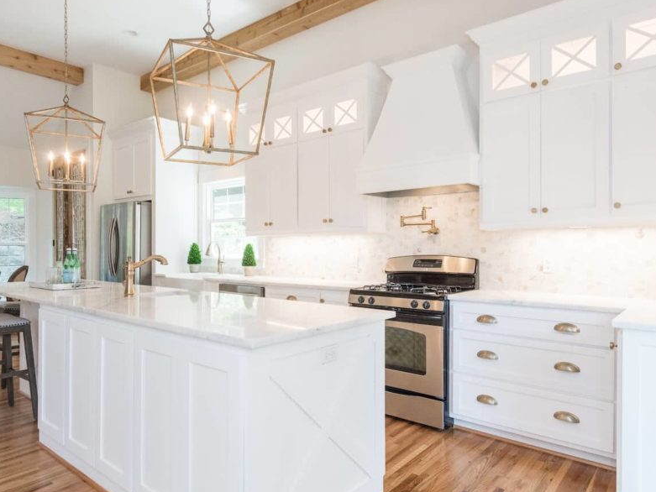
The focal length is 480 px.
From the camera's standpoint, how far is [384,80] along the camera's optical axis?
12.9ft

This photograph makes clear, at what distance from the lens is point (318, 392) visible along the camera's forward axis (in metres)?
1.92

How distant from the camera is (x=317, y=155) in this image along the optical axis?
404 centimetres

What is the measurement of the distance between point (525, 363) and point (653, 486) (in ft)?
3.15

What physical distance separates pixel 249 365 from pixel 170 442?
0.58 metres

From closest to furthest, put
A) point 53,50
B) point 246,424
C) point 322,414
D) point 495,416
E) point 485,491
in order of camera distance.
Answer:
point 246,424 → point 322,414 → point 485,491 → point 495,416 → point 53,50

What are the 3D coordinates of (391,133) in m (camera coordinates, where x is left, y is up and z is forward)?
(-0.46, 0.83, 3.55)

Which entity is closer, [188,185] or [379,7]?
[379,7]

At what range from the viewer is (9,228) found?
6722 millimetres

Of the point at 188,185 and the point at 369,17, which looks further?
the point at 188,185

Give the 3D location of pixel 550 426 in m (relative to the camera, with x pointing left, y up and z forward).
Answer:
(-1.27, -1.04, 2.82)

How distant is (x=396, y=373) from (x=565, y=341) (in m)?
1.10

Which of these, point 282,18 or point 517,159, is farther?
point 282,18

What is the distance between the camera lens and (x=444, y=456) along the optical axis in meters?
2.77

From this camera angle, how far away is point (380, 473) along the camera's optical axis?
229 cm

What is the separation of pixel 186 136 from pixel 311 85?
91.8 inches

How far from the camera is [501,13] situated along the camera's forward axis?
138 inches

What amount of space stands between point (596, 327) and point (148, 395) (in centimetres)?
232

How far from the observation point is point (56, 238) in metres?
6.19

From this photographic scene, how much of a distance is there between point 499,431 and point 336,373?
1587mm

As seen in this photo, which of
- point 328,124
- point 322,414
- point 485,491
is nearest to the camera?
point 322,414

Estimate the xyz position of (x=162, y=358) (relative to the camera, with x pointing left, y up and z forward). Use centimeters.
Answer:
(68, -46, 190)

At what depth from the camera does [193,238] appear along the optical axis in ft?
18.1
